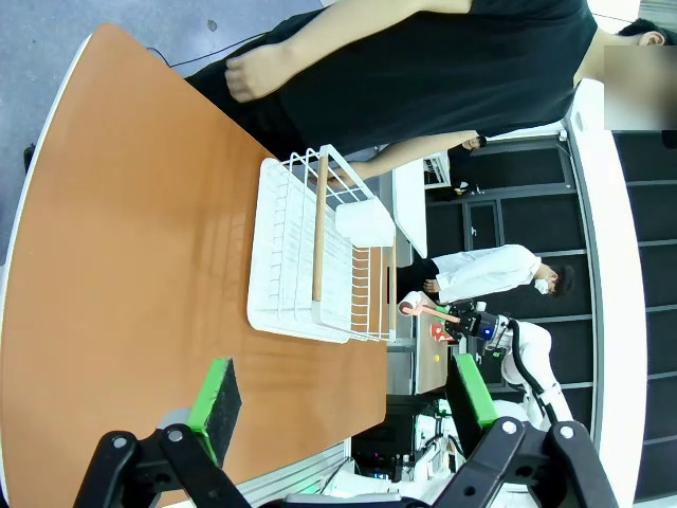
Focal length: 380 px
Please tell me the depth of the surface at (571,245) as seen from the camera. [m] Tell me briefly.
It's about 3.174 m away.

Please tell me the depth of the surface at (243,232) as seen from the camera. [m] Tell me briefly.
It's about 0.601 m away.

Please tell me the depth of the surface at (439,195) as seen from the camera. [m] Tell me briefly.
It's about 3.857 m away.

